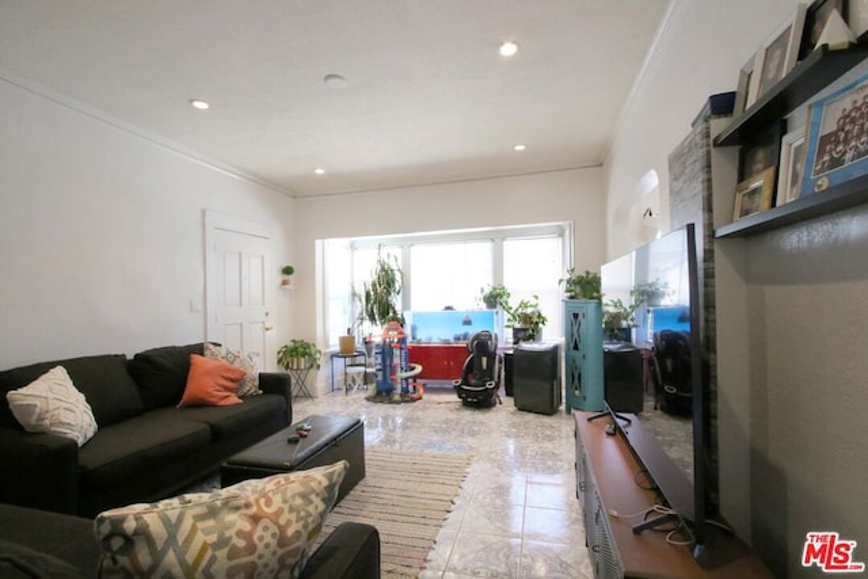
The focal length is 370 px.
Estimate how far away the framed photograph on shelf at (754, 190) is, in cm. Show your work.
Opposite edges: (774, 166), (733, 220)
Actual size ≈ 22.1 cm
Size in pixels = √((774 − 733)² + (220 − 166)²) = 68 px
Depth = focal length × actual size ÷ size in pixels = 370 × 22.1 ÷ 68 = 120.3 cm
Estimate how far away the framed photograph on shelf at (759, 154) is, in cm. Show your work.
Opposite edges: (784, 119), (739, 181)
Actual size ≈ 25.0 cm
Size in pixels = √((784 − 739)² + (181 − 119)²) = 77 px
Depth = focal length × actual size ÷ size in pixels = 370 × 25.0 ÷ 77 = 120.1 cm
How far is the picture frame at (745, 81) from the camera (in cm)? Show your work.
Opposite edges: (750, 58), (738, 114)
Actual size ≈ 20.5 cm
Size in pixels = √((750 − 738)² + (114 − 58)²) = 57 px
Depth = focal length × actual size ÷ size in pixels = 370 × 20.5 ÷ 57 = 133.1 cm
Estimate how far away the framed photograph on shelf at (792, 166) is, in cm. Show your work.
Opposite edges: (794, 129), (787, 202)
Actual size ≈ 21.1 cm
Size in pixels = √((794 − 787)² + (202 − 129)²) = 73 px
Depth = focal length × actual size ÷ size in pixels = 370 × 21.1 ÷ 73 = 106.9 cm
